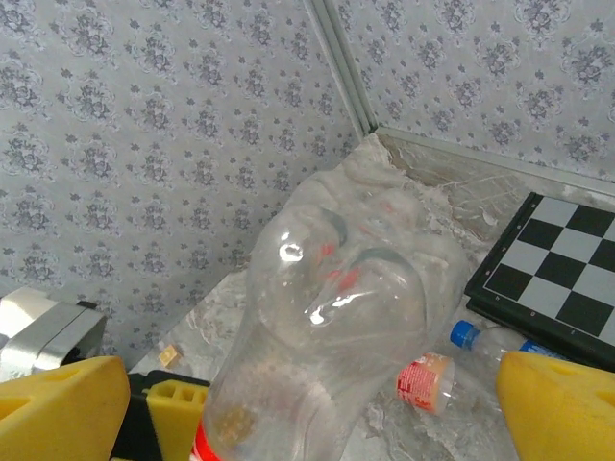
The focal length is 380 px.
Query: Depth-wise, the surface at [25, 339] or the surface at [252, 179]: which comes first?
Result: The surface at [25, 339]
Query: Distance between the surface at [23, 36] and the surface at [25, 339] please
Say it as you would aloud.
Result: Forty-eight centimetres
Query: camera to the surface at [184, 344] distance pls
Say it as you would aloud.
Result: Sixty-five centimetres
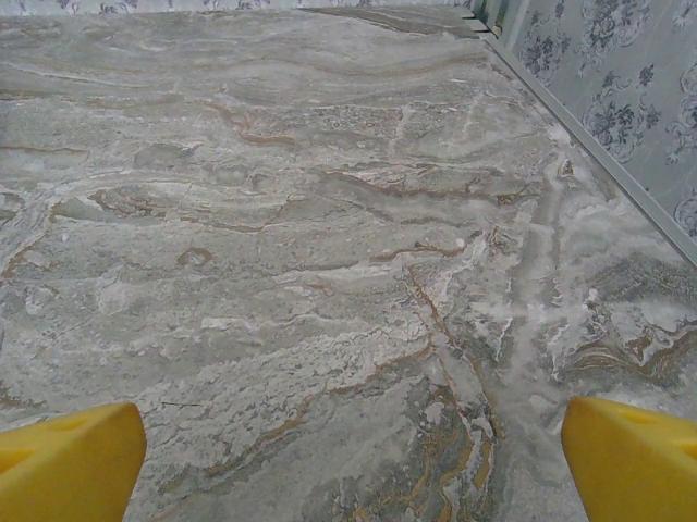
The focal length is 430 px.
Query: Depth-wise, the surface at [609, 206] or the surface at [661, 134]: which comes first?
Result: The surface at [609, 206]
Query: Distance between the surface at [661, 134] and the surface at [350, 57] please
Say it as you would aloud.
Result: Twenty-three centimetres
Query: camera to the surface at [62, 390] distance pls
Say it as you would aloud.
Result: Fifteen centimetres
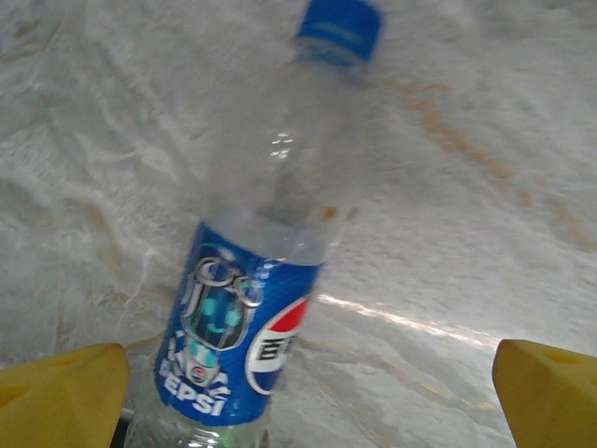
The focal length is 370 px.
Query: Depth-wise, the surface at [39, 151] or the surface at [510, 254]: which comes first?
Result: The surface at [510, 254]
Query: Distance between the surface at [43, 152] and the surface at [258, 181] please
Say it as you would aloud.
Result: Fourteen centimetres
Query: camera to the surface at [422, 343] distance pls
Say it as you would aloud.
Result: Nineteen centimetres
